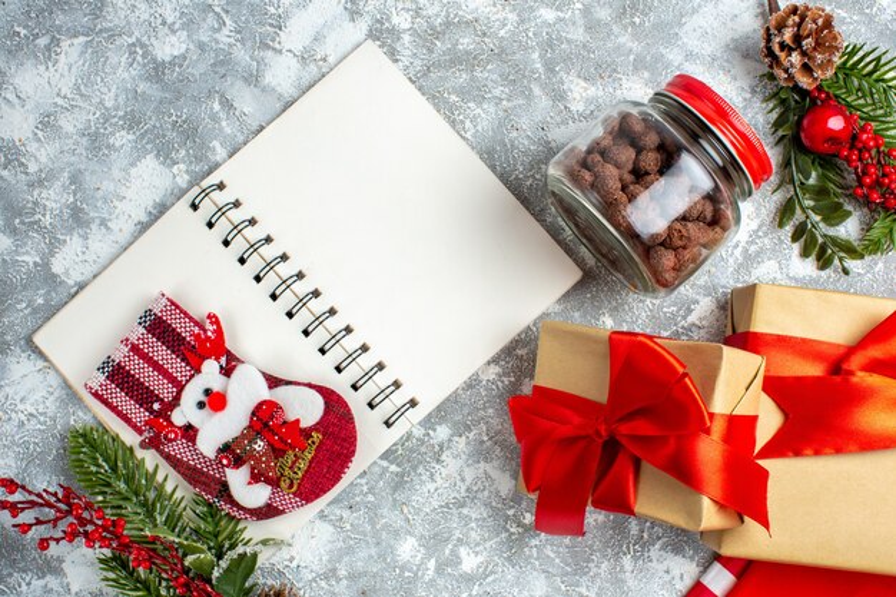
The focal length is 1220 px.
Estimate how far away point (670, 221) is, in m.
0.677
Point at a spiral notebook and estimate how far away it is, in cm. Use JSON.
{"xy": [335, 261], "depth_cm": 74.8}
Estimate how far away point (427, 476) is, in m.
0.754
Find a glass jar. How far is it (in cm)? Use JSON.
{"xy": [660, 183], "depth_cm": 67.5}
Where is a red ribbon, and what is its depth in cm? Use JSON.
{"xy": [624, 438], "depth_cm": 67.3}
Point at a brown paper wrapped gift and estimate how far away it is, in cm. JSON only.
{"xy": [712, 382], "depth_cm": 66.4}
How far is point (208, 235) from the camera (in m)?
0.746
